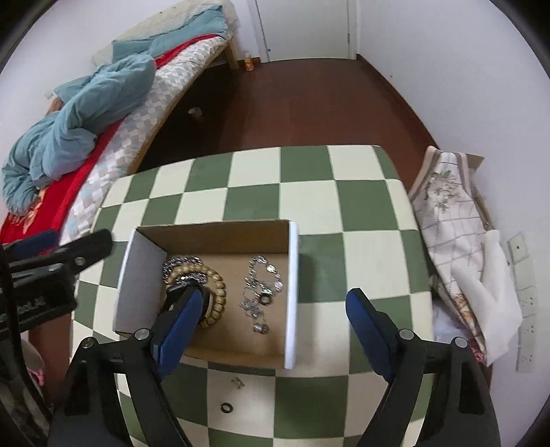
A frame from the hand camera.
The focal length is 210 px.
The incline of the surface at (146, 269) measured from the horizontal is 89 deg.
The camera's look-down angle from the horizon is 60 deg.
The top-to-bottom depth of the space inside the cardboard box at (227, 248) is 0.071 m.
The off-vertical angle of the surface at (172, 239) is 5 deg.
